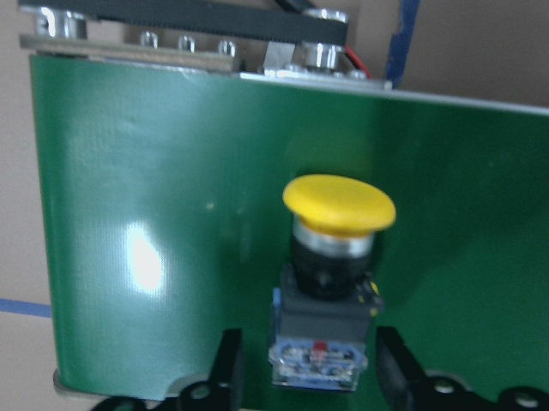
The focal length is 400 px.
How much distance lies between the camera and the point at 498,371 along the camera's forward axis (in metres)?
0.181

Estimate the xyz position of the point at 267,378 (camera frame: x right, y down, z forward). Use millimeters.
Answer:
(-4, 79, 184)

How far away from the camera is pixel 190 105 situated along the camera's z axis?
14.5cm

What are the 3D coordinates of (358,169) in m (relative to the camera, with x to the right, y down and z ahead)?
(0.031, -0.015, 0.152)

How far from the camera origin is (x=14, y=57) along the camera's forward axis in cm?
21.6

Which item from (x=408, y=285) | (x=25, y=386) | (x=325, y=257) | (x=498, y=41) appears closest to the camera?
(x=325, y=257)

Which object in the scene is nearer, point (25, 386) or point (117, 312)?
point (117, 312)

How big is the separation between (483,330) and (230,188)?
0.126 metres

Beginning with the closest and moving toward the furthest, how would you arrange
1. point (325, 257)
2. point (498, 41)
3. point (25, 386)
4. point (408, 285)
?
point (325, 257) < point (408, 285) < point (498, 41) < point (25, 386)

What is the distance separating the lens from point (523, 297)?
6.66 inches

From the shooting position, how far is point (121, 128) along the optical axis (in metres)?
0.148

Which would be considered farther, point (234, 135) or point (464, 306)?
point (464, 306)

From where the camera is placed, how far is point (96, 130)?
14.8 cm

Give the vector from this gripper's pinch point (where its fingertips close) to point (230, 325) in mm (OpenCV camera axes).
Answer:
(-33, -5, 15)

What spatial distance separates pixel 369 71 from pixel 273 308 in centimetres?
13.6

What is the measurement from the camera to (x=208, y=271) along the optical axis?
0.547 feet

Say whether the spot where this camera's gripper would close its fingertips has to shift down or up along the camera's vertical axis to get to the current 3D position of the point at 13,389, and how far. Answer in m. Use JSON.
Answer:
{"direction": "down", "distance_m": 0.075}

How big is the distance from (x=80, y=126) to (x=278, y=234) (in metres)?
0.085

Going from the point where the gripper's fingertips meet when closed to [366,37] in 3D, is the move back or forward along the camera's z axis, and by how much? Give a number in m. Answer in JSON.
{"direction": "forward", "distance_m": 0.050}

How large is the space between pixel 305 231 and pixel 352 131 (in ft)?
0.135

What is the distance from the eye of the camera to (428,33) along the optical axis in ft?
0.685

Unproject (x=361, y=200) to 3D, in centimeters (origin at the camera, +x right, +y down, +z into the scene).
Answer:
(3.0, -0.2, 14.0)

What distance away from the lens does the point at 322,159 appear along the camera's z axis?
5.94 inches

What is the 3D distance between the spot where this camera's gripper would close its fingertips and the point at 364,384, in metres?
0.045

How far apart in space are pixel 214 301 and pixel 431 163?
0.105 metres

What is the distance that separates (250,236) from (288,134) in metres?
0.044
